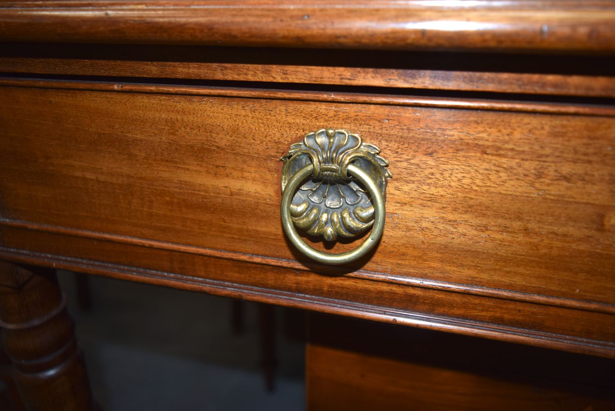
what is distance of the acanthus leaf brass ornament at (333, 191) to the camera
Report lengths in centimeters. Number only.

31.5

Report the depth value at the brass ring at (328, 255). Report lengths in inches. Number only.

12.3

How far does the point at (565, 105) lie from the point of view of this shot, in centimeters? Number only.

27.4

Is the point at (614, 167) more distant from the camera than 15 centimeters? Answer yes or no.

Yes

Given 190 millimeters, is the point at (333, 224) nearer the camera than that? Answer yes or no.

No

